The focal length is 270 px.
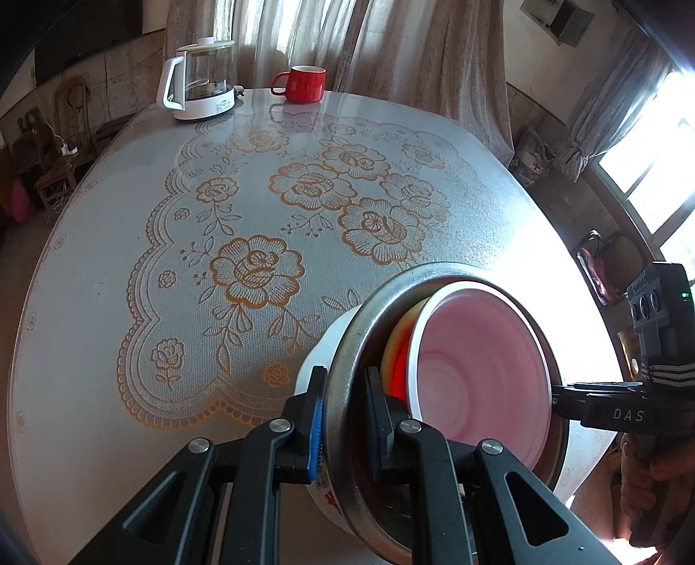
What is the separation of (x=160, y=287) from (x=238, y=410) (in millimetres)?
141

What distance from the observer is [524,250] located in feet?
1.261

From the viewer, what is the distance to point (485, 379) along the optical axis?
0.155m

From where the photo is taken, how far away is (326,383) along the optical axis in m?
0.102

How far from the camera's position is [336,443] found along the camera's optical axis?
0.089 m

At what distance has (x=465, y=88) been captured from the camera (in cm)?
116.2

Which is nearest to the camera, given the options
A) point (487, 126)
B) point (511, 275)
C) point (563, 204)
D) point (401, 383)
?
point (401, 383)

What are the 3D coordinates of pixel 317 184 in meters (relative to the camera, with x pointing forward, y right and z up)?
(0.332, -0.037, 0.160)

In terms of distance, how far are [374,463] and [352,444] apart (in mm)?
26

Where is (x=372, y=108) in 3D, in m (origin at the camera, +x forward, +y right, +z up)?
(0.544, 0.069, 0.494)

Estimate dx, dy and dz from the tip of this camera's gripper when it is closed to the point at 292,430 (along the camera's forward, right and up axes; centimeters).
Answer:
(-5.5, -1.6, -0.4)

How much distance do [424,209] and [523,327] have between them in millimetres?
261

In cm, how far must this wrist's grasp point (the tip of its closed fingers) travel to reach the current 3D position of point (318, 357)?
4.9

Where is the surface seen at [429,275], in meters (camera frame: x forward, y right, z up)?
(0.135, 0.044, 0.015)

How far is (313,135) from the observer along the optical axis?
403 millimetres

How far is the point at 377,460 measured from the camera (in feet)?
0.222

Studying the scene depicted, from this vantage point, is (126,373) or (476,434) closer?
(476,434)

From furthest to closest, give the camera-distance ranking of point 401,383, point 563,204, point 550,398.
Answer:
point 563,204
point 550,398
point 401,383

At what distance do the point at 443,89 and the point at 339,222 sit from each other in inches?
65.09

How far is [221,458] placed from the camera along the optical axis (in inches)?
2.57

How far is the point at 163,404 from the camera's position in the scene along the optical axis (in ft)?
0.547

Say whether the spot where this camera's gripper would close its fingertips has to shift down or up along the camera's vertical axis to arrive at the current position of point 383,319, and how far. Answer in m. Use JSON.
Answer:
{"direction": "up", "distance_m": 0.028}

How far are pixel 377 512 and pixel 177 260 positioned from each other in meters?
0.269

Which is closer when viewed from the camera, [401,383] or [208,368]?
[401,383]

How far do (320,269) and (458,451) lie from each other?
219mm

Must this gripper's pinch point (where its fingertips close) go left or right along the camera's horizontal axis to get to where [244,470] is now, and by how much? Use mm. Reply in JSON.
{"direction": "left", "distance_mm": 26}

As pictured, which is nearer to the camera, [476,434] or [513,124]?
[476,434]
